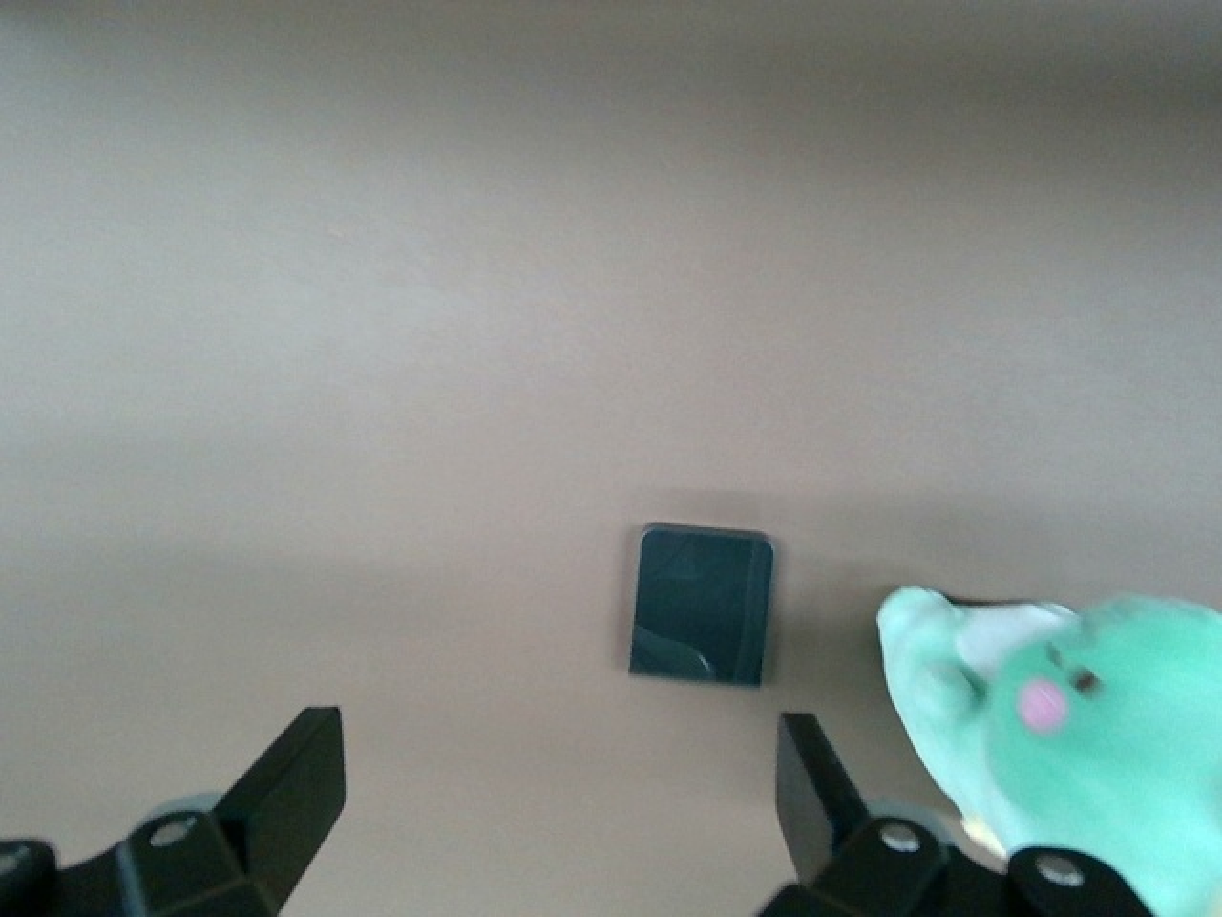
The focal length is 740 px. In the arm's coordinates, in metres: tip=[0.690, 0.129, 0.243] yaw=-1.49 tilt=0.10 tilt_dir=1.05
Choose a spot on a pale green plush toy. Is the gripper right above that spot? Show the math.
Pale green plush toy: at (1070, 717)
Spot straight below the gripper: (629, 543)
Gap right in the image ≈ 0.157 m
Gap up in the image ≈ -0.034 m
Image right, in the arm's axes = (cos(yaw), sin(yaw)) = (cos(-1.49), sin(-1.49)) = (0.081, -0.997)
Image up, in the arm's axes = (-sin(yaw), cos(yaw)) = (0.997, 0.081)
Move = gap right * image right + gap up * image up = 0.157 * (0.081, -0.997) + (-0.034) * (0.997, 0.081) = (-0.021, -0.159) m
Target = tip + move = (0.690, 0.129) + (-0.021, -0.159) = (0.669, -0.030) m
Distance to move = sqrt((-0.021)^2 + (-0.159)^2) = 0.160 m
Lined up (within 0.02 m)? 0.160 >= 0.02, so no
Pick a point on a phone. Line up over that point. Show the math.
Phone: at (703, 604)
Spot straight below the gripper: (629, 543)
Gap right in the image ≈ 0.039 m
Gap up in the image ≈ -0.033 m
Image right, in the arm's axes = (cos(yaw), sin(yaw)) = (cos(-1.49), sin(-1.49)) = (0.081, -0.997)
Image up, in the arm's axes = (-sin(yaw), cos(yaw)) = (0.997, 0.081)
Move = gap right * image right + gap up * image up = 0.039 * (0.081, -0.997) + (-0.033) * (0.997, 0.081) = (-0.030, -0.042) m
Target = tip + move = (0.690, 0.129) + (-0.030, -0.042) = (0.660, 0.087) m
Distance to move = sqrt((-0.030)^2 + (-0.042)^2) = 0.052 m
Already lined up (within 0.02 m)? 0.052 >= 0.02, so no
